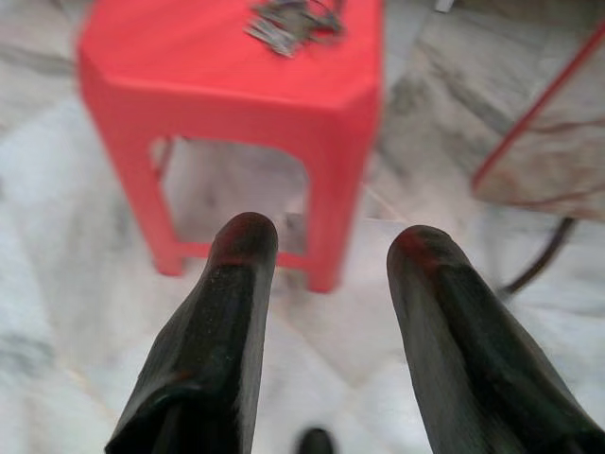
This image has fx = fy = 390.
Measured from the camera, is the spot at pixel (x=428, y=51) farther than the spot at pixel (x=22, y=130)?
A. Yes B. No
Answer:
A
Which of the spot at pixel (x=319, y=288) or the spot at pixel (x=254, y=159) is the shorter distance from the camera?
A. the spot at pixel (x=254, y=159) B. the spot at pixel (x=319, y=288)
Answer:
B
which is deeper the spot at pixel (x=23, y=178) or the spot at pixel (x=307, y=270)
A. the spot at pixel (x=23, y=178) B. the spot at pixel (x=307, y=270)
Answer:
A
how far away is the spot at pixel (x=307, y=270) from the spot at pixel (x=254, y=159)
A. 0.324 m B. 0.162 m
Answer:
A
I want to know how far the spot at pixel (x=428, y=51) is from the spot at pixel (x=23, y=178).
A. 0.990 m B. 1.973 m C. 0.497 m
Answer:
A
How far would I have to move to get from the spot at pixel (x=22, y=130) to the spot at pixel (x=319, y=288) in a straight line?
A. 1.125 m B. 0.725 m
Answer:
B
